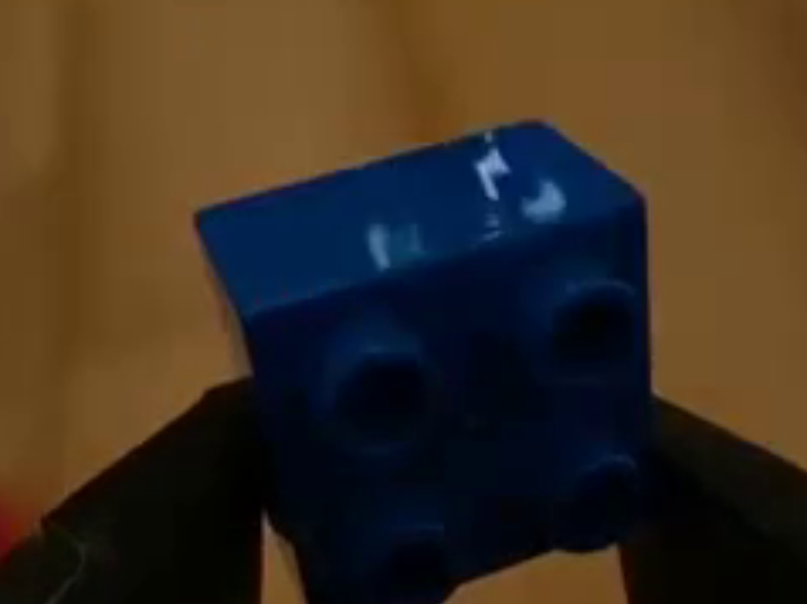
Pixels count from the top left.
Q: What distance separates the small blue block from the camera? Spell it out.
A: Three inches.
